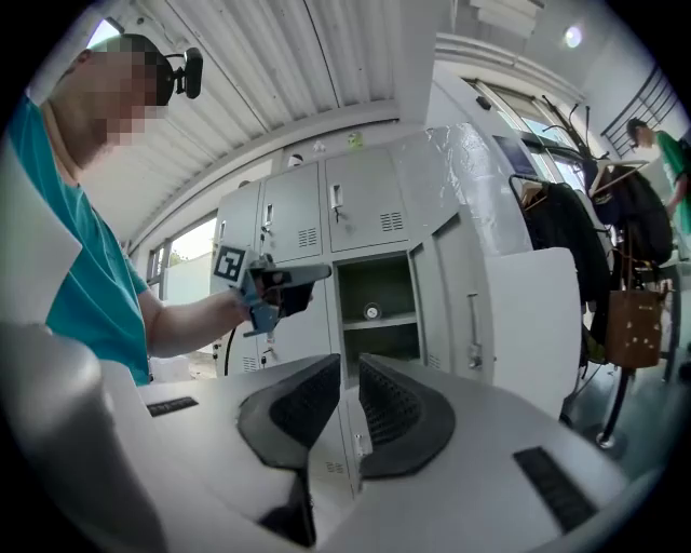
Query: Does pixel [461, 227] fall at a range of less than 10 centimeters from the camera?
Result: no
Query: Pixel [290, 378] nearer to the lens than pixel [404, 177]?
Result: yes
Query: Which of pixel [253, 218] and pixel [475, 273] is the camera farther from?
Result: pixel [253, 218]
